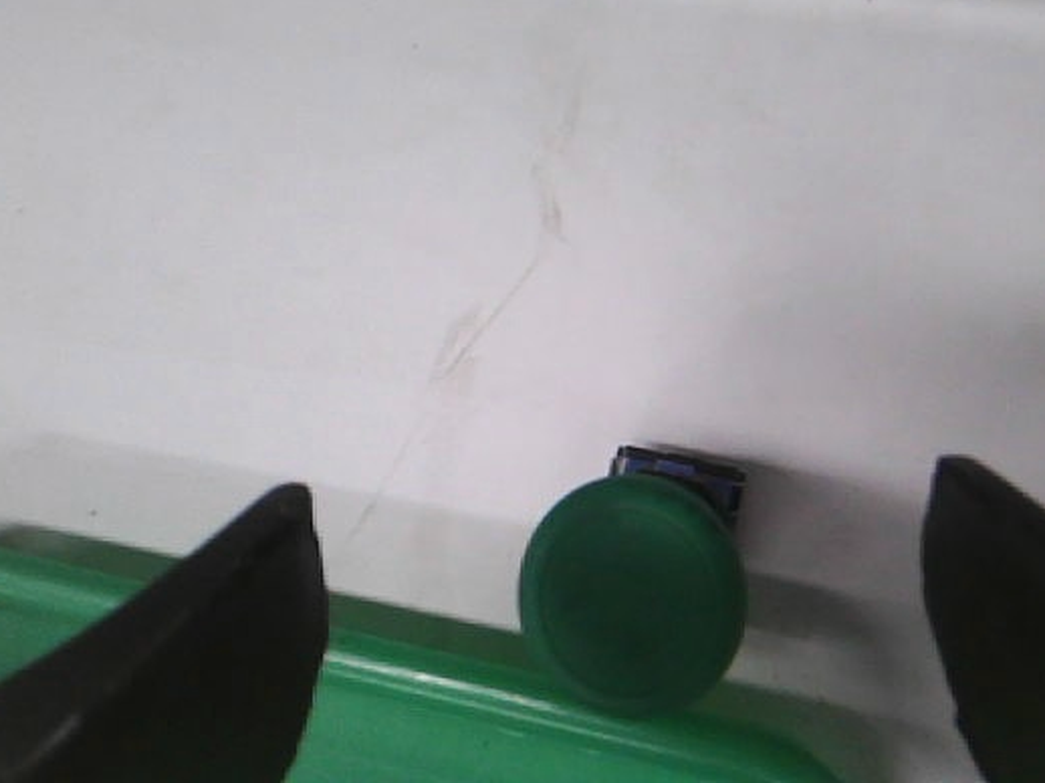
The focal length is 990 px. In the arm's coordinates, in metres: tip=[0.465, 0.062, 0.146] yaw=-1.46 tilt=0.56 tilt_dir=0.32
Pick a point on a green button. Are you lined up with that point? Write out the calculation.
Green button: at (630, 570)
Going straight down, the gripper lands at: (675, 521)
Gap right in the image ≈ -0.008 m
Gap up in the image ≈ -0.008 m
Image right, in the arm's axes = (cos(yaw), sin(yaw)) = (cos(-1.46), sin(-1.46)) = (0.111, -0.994)
Image up, in the arm's axes = (-sin(yaw), cos(yaw)) = (0.994, 0.111)
Move = gap right × image right + gap up × image up = -0.008 × (0.111, -0.994) + (-0.008) × (0.994, 0.111) = (-0.009, 0.007) m
Target = tip + move = (0.465, 0.062) + (-0.009, 0.007) = (0.456, 0.069) m
Length of the move = √((-0.009)² + 0.007²) = 0.011 m
Lined up (within 0.02 m)? 0.011 < 0.02, so yes
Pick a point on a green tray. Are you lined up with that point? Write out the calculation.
Green tray: at (414, 713)
Going straight down, the gripper lands at: (675, 521)
Gap right in the image ≈ -0.071 m
Gap up in the image ≈ -0.048 m
Image right, in the arm's axes = (cos(yaw), sin(yaw)) = (cos(-1.46), sin(-1.46)) = (0.111, -0.994)
Image up, in the arm's axes = (-sin(yaw), cos(yaw)) = (0.994, 0.111)
Move = gap right × image right + gap up × image up = -0.071 × (0.111, -0.994) + (-0.048) × (0.994, 0.111) = (-0.056, 0.065) m
Target = tip + move = (0.465, 0.062) + (-0.056, 0.065) = (0.409, 0.127) m
Length of the move = √((-0.056)² + 0.065²) = 0.086 m
Lined up (within 0.02 m)? 0.086 ≥ 0.02, so no
